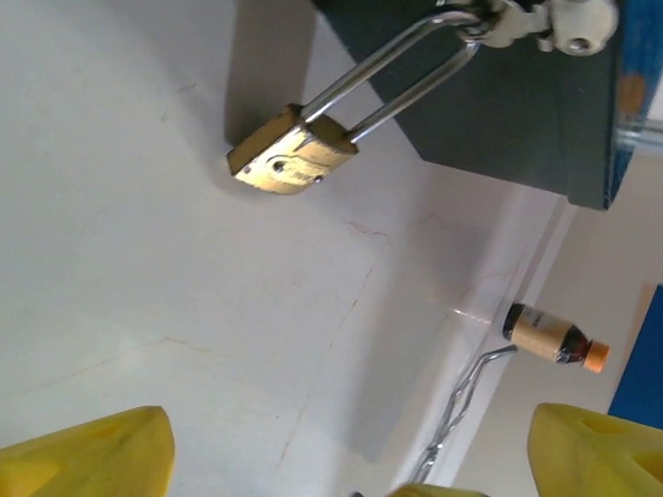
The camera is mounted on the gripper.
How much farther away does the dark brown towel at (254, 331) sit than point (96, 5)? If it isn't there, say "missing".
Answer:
missing
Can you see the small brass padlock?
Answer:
yes
